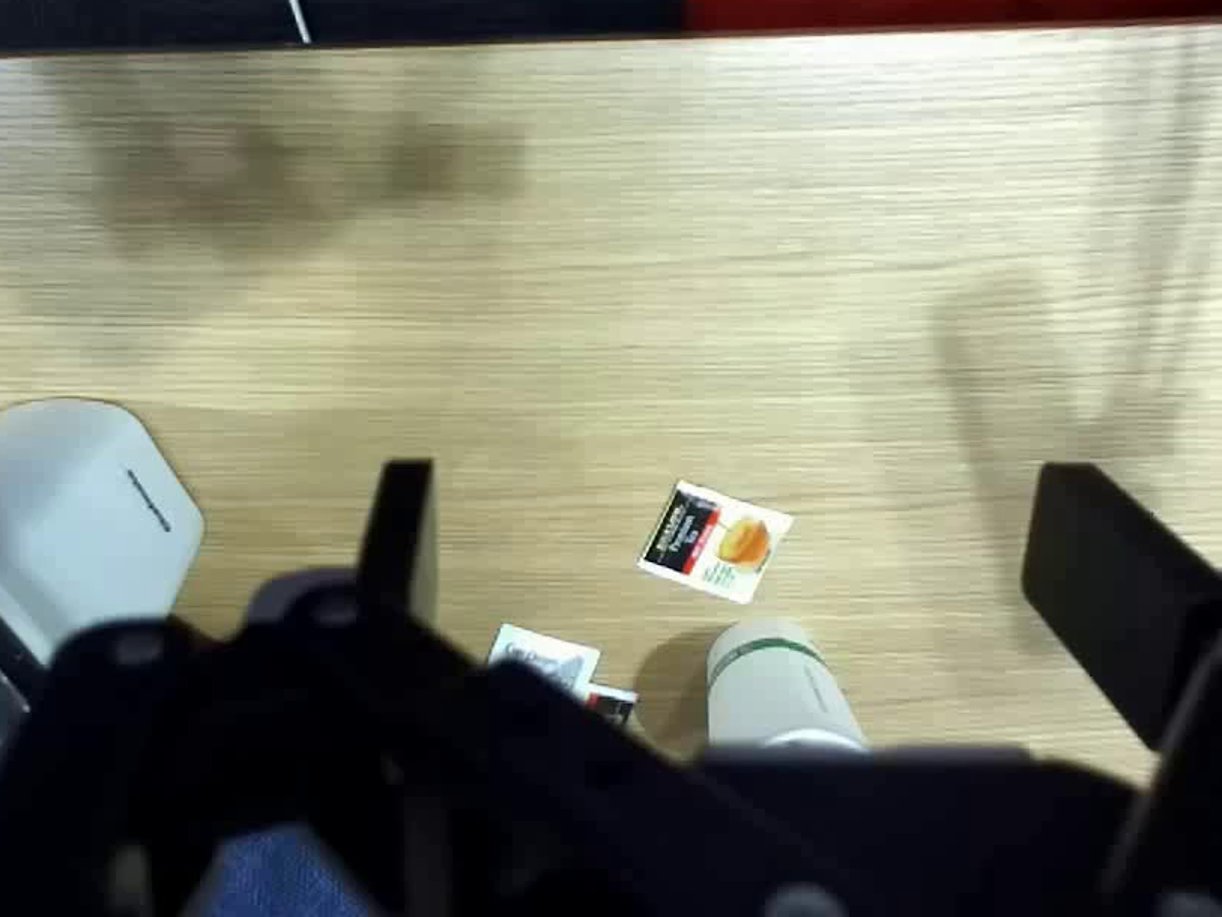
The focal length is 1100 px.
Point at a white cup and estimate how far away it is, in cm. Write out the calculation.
Position in the image: (776, 704)
Edges: (709, 680), (838, 685)
Apparent size = √((838 − 709)² + (685 − 680)²) = 129 px
Actual size ≈ 6.4 cm
Depth = focal length × actual size ÷ apparent size = 1100 × 6.4 ÷ 129 = 54.6 cm
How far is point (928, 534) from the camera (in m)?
0.578
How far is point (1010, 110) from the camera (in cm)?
49.3
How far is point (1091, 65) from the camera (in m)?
0.484
